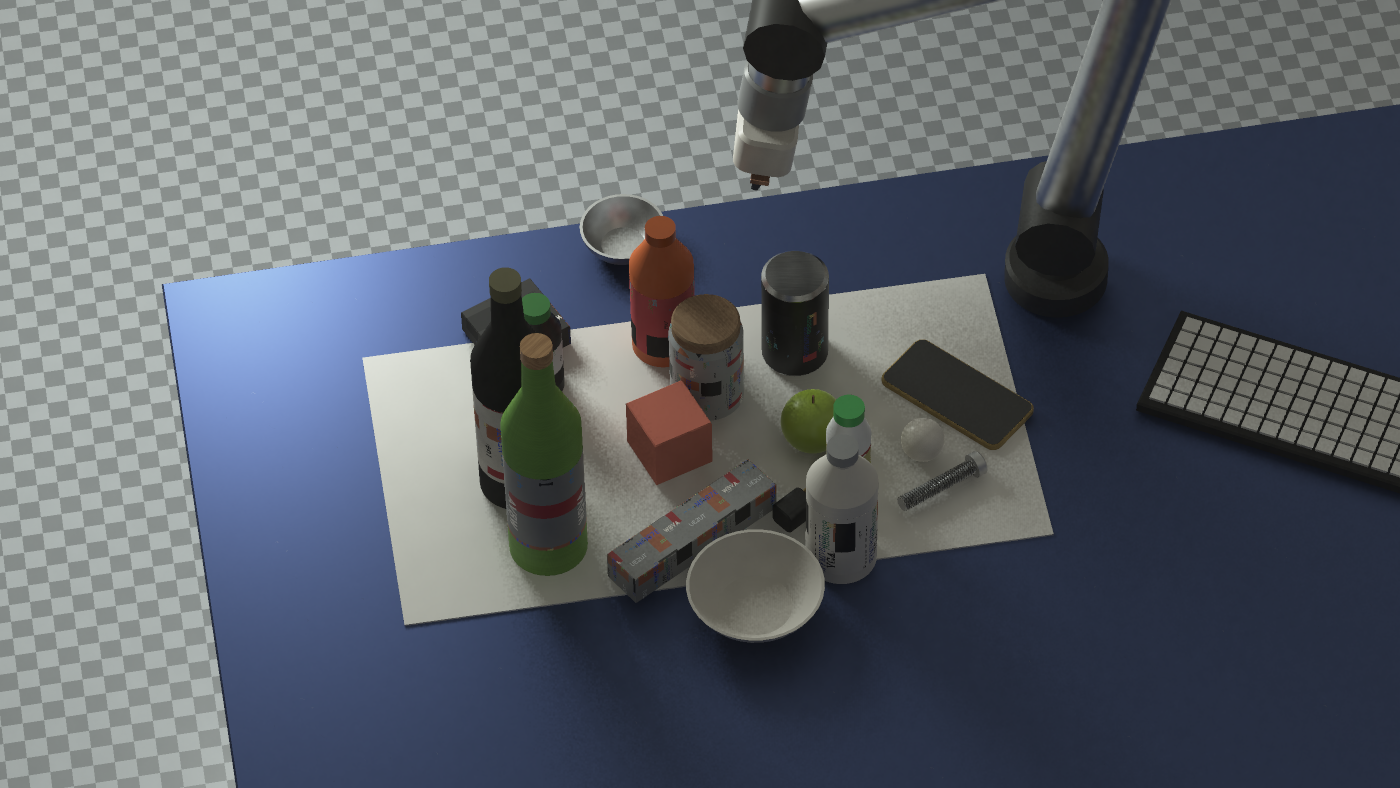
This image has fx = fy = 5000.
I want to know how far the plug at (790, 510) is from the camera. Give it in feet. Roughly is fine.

About 16 ft from the camera.

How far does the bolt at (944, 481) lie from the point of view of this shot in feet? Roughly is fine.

16 ft.

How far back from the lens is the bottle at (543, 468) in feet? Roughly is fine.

About 15 ft.

